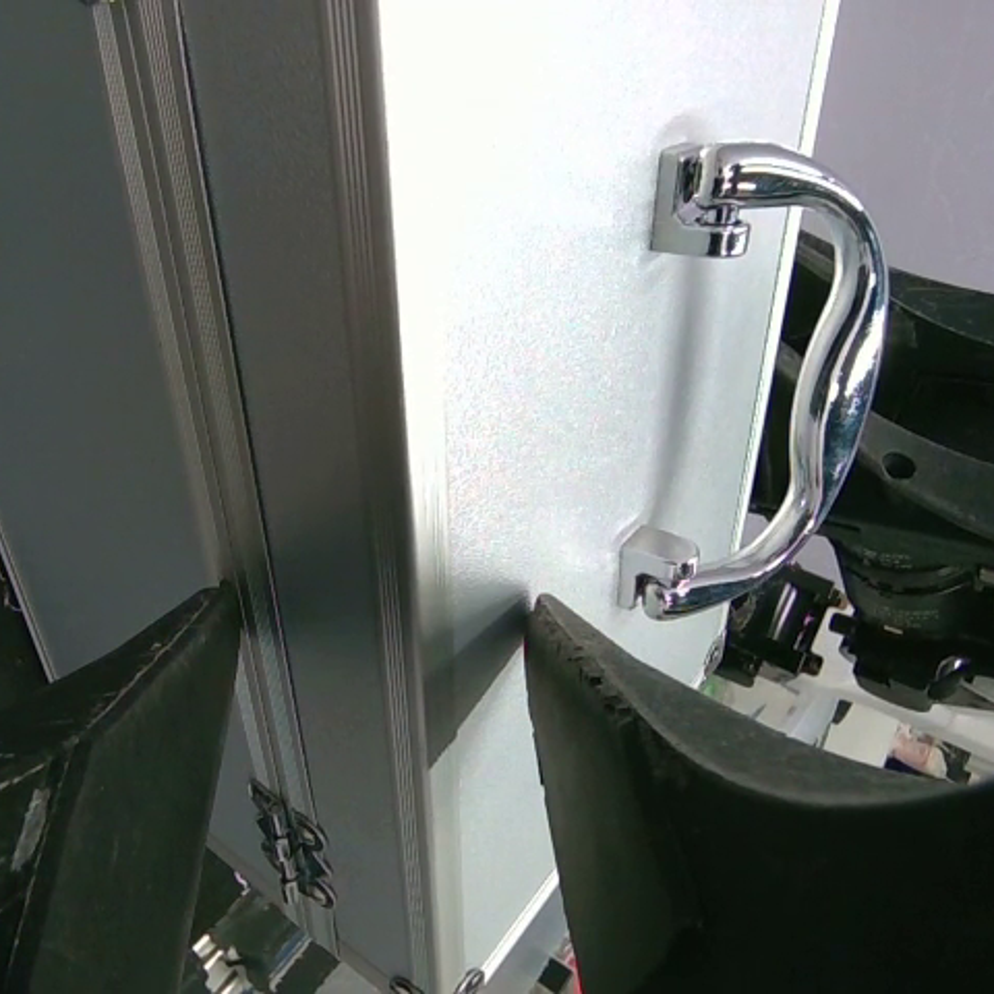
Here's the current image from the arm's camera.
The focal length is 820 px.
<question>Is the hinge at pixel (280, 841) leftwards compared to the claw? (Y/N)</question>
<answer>Y</answer>
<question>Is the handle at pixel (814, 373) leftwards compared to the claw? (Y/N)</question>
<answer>N</answer>
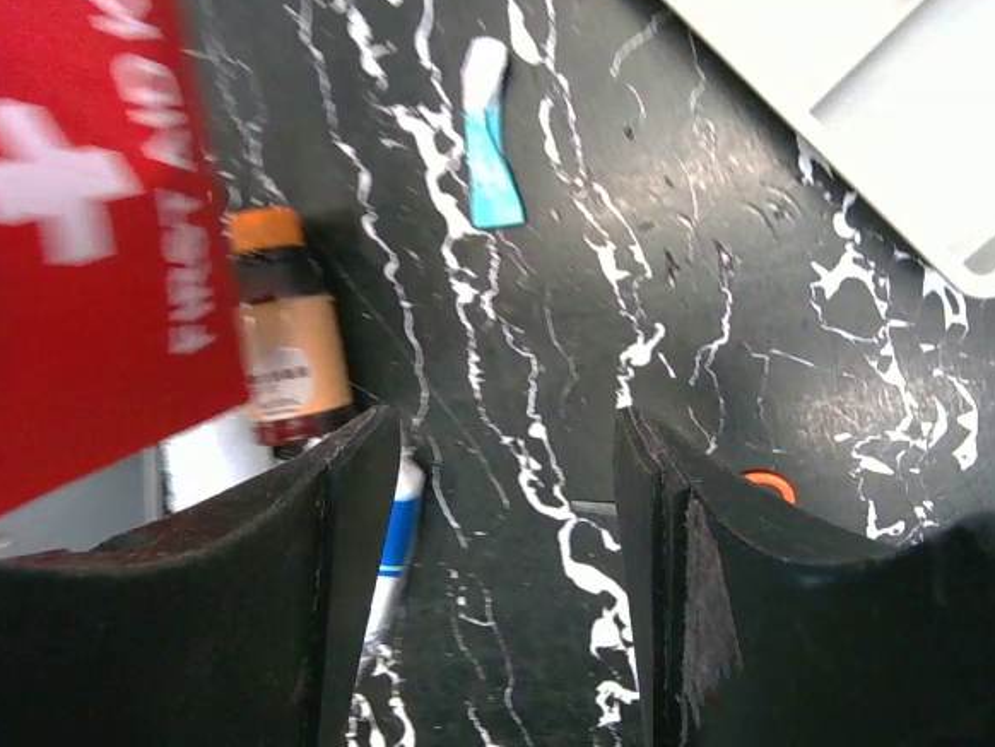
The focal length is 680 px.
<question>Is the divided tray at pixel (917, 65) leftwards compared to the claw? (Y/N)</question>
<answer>N</answer>
